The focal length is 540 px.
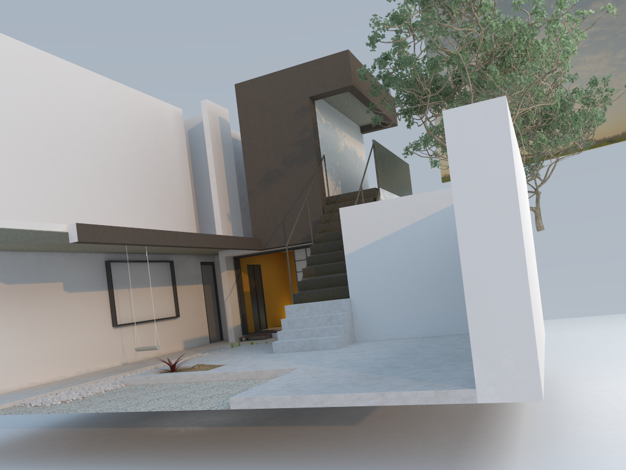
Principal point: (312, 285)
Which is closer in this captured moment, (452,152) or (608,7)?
(452,152)

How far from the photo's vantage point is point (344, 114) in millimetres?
13436

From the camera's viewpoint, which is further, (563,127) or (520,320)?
(563,127)

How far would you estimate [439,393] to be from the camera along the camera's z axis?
4.43 metres

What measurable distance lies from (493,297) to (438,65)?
6036 millimetres

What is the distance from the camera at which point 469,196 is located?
14.0ft

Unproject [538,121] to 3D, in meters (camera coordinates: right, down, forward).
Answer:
(6.20, -4.52, 14.85)

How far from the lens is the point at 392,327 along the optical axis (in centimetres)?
871

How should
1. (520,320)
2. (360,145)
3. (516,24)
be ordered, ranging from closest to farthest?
(520,320) < (516,24) < (360,145)

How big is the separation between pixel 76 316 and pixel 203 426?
3.71 metres

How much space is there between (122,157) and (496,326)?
9260 millimetres

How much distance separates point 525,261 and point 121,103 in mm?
9836

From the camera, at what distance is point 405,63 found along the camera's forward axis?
29.7 feet

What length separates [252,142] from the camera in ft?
39.4

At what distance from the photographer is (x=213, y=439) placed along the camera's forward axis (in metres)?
6.73

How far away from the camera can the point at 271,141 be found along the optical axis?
11.8 metres

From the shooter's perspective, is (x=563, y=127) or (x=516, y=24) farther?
(x=563, y=127)

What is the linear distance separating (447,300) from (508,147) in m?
4.43

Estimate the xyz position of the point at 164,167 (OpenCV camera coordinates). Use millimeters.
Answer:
(-3413, -2704, 12373)

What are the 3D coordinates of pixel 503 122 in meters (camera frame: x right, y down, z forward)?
(1.47, -1.26, 4.15)

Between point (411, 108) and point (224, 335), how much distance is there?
7.17 metres

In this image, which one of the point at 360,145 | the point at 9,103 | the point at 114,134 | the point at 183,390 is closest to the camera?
the point at 183,390

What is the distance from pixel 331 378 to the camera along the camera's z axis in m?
5.65
